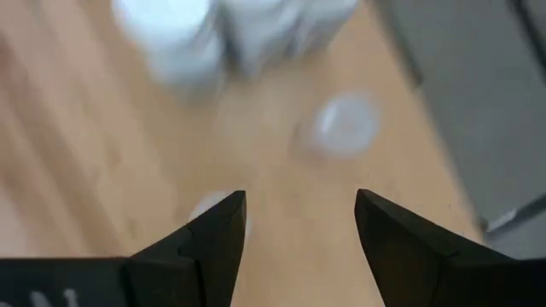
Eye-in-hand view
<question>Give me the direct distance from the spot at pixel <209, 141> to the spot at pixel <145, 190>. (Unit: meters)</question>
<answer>Estimated: 0.180 m.</answer>
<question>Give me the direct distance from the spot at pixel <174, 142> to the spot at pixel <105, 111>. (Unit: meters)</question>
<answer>Estimated: 0.088 m.</answer>
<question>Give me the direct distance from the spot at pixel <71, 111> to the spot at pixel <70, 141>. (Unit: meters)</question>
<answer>Estimated: 0.036 m.</answer>
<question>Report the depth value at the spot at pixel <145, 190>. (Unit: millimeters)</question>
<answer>That's 330 mm.</answer>
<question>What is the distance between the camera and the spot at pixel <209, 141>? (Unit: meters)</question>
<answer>The depth is 0.196 m.</answer>
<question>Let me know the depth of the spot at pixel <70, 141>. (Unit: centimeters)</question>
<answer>The spot at pixel <70, 141> sits about 32.0 cm away.</answer>
